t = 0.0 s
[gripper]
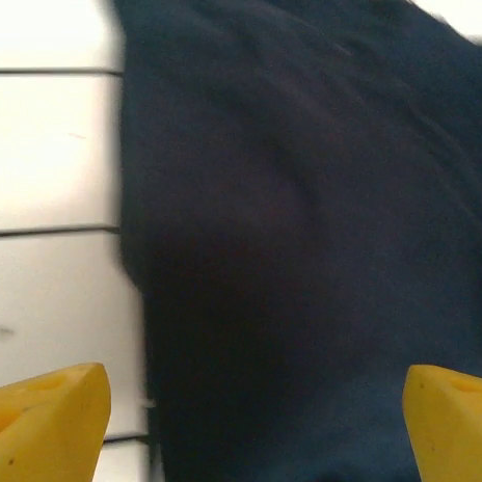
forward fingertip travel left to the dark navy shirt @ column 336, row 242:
0.13 m.
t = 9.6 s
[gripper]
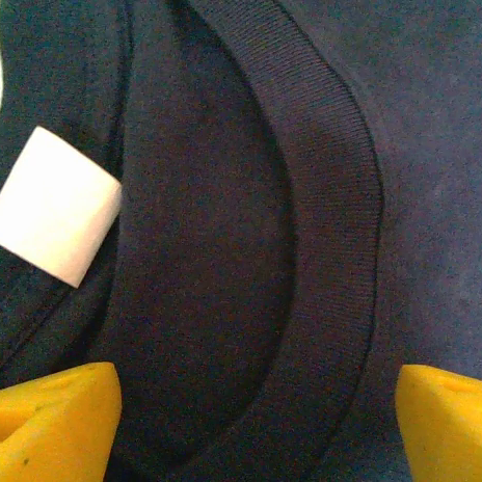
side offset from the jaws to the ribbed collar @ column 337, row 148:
Right 0.02 m.
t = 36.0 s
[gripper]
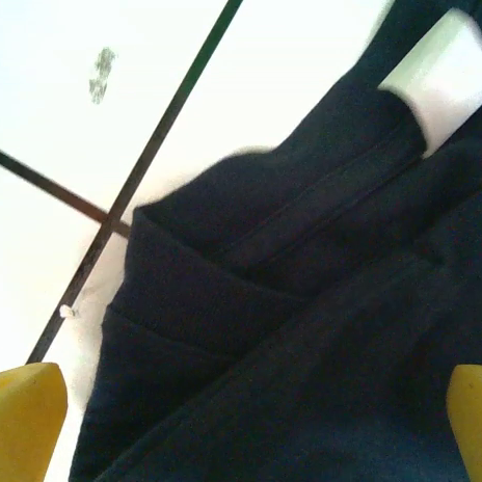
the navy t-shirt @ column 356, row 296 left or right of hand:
Right.
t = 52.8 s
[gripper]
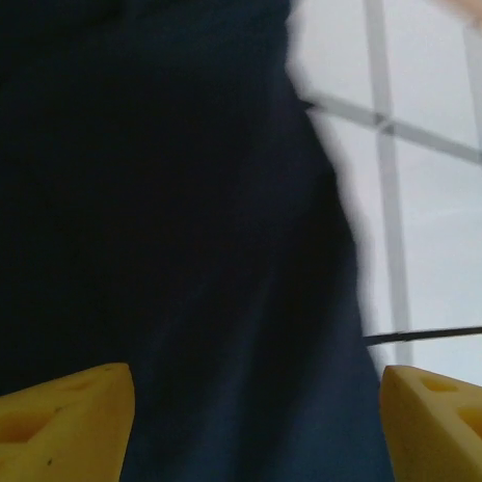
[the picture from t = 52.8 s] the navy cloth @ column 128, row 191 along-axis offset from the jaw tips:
0.04 m.
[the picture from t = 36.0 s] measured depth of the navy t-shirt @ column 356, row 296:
0.11 m.
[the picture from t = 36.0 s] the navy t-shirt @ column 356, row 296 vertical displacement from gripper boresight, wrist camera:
Up 0.01 m.
